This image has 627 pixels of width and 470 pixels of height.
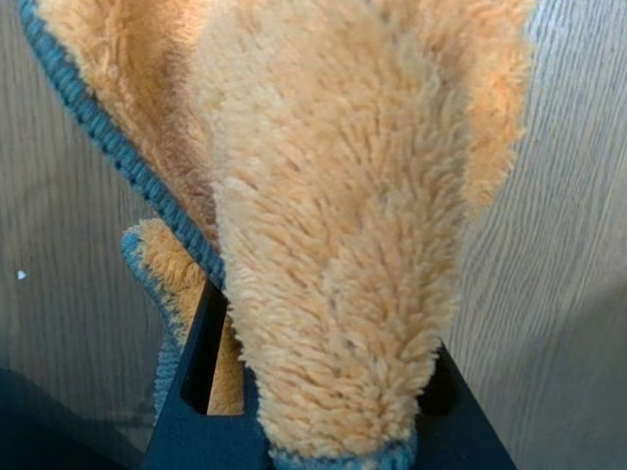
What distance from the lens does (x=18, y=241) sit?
44.0 cm

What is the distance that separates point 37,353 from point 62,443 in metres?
0.091

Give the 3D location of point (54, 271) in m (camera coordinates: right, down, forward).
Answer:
(-0.220, 0.030, 0.452)

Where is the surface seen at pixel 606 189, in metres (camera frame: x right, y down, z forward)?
(0.217, -0.033, 0.443)

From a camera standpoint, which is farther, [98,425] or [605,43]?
[98,425]

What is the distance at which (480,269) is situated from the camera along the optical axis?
1.522ft

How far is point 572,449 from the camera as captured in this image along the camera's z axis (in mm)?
552

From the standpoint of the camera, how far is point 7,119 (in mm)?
401

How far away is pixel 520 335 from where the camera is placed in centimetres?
49.4

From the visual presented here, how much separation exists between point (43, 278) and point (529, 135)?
0.400 metres

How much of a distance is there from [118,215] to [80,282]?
74mm

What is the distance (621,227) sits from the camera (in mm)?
458

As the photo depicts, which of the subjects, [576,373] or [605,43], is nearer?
[605,43]

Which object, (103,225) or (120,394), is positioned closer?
(103,225)

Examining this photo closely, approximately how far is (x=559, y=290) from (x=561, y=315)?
0.026 m

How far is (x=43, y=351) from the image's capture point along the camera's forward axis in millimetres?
484

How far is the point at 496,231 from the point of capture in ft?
1.477
